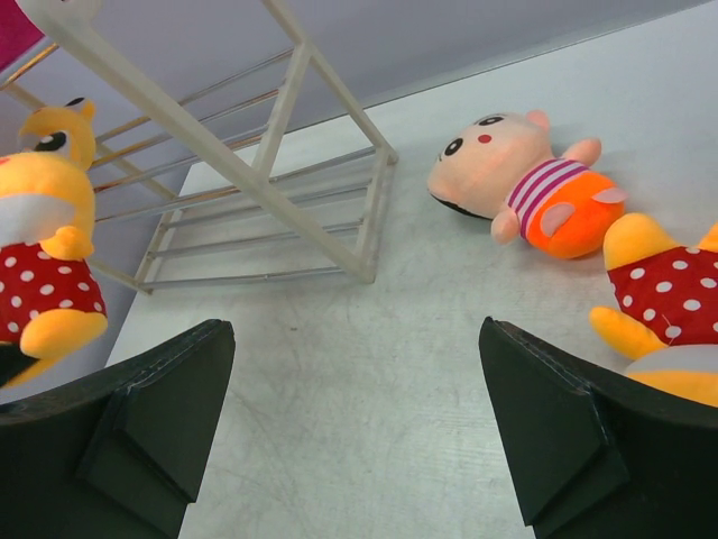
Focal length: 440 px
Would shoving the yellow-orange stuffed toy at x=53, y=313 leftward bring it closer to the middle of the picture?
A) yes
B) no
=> B)
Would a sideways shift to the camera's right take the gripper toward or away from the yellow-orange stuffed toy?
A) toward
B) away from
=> B)
